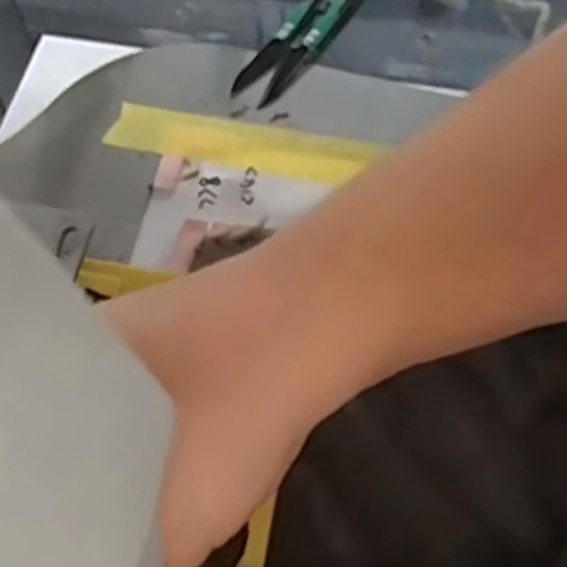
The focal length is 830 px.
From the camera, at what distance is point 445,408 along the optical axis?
0.300 meters

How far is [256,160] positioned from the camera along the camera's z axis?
362mm

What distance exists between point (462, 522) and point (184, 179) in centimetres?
17.9

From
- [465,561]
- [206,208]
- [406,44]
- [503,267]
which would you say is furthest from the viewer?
[406,44]

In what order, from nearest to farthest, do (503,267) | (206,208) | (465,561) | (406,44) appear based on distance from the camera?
(503,267) → (465,561) → (206,208) → (406,44)

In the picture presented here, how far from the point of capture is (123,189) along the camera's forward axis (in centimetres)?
35.6

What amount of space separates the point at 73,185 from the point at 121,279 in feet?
0.193

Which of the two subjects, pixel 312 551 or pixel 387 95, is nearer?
pixel 312 551

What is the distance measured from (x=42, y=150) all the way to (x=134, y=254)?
68 mm

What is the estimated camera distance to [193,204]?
35.5cm

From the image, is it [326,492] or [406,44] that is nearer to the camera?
[326,492]

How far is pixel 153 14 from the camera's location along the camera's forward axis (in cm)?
43.3

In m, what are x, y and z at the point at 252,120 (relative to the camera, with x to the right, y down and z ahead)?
(-0.014, -0.075, 0.373)

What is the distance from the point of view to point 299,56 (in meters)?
0.388

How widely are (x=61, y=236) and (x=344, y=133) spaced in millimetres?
133

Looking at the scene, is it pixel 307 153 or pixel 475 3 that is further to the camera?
pixel 475 3

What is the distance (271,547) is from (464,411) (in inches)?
3.23

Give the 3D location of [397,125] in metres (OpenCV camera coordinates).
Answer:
(0.052, -0.072, 0.373)

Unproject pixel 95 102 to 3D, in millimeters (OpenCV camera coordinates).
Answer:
(-89, -86, 382)

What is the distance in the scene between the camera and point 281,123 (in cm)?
37.1

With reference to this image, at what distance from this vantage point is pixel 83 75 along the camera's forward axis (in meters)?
0.389

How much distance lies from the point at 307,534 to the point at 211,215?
0.136 metres

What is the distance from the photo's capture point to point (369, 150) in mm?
363
